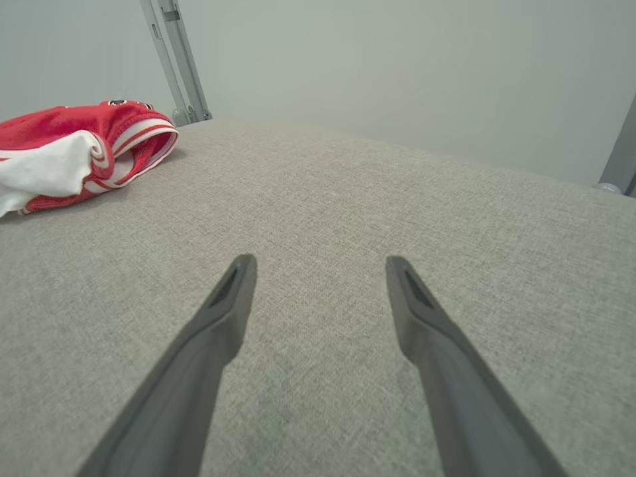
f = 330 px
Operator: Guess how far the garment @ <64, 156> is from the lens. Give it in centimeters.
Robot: 23.8
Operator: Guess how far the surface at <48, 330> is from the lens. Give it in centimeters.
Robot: 15.8
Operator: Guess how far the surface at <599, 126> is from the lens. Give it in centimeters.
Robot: 41.4
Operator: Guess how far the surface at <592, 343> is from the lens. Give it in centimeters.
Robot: 12.1
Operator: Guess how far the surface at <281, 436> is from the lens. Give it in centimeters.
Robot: 10.7
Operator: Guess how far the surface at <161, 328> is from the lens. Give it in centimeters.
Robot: 14.9
